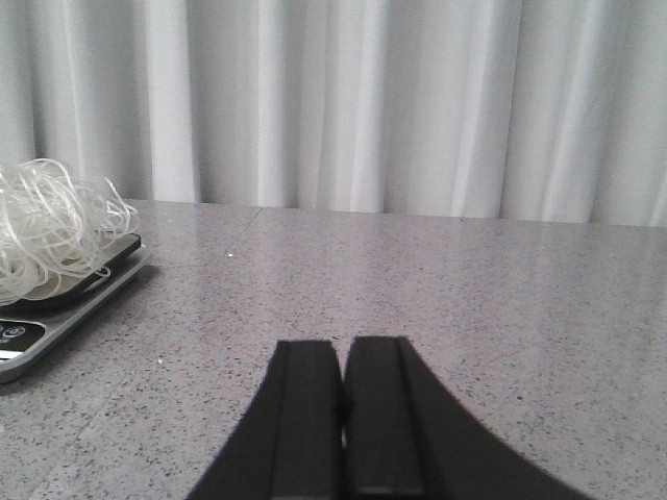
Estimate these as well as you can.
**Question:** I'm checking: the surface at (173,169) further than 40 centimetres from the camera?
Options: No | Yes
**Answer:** Yes

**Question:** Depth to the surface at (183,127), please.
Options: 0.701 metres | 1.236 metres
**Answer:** 0.701 metres

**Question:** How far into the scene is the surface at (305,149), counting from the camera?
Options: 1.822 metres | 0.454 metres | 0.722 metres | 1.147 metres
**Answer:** 0.722 metres

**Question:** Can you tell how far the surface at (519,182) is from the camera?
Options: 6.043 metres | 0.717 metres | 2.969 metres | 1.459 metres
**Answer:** 0.717 metres

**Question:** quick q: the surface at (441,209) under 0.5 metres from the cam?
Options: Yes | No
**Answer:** No

